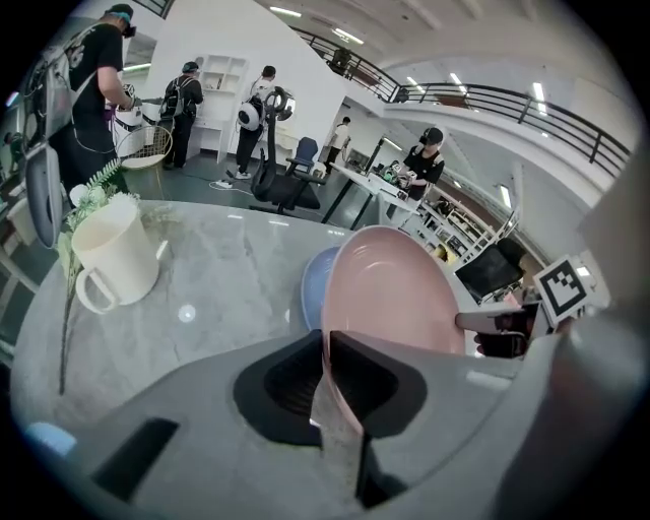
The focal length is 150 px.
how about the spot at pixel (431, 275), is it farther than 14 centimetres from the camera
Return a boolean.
True
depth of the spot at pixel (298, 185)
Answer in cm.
About 103.3 centimetres
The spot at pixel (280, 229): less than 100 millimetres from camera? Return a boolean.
False
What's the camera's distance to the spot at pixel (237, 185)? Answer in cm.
About 184.9 centimetres
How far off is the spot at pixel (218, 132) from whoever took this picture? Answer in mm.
About 2039 millimetres
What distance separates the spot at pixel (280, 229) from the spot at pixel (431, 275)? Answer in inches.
About 11.5 inches
